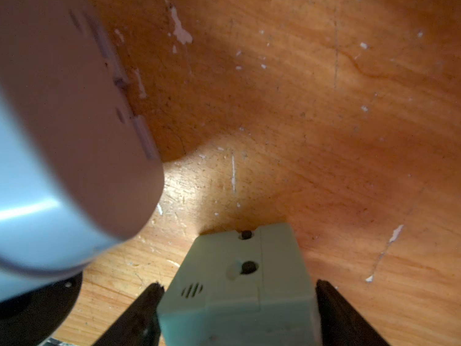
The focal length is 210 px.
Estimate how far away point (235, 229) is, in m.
0.134
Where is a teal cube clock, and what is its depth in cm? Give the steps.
Pixel: (238, 313)
Edges: (158, 315), (315, 291)
Span in the image = sqrt((315 - 158)^2 + (315 - 291)^2) = 159 px
Physical span: about 5.7 cm
Distance from the camera = focal length * physical span / span in the image = 210 * 5.7 / 159 = 7.5 cm
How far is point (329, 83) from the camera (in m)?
0.106
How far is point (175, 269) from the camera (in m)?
0.146
